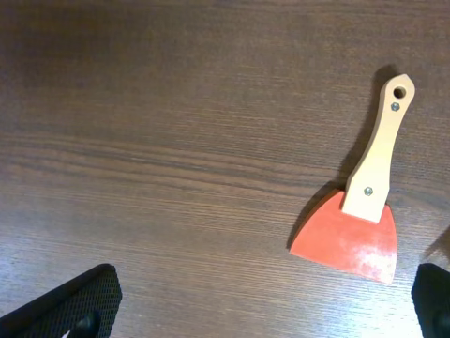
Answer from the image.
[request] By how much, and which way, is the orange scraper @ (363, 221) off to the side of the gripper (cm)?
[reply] 8.9 centimetres right, more or less.
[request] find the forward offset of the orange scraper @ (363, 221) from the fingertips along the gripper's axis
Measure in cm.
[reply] Estimated 15.5 centimetres.
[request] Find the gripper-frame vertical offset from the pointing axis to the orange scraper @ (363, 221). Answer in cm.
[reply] It's 8.4 centimetres down in the gripper's frame.
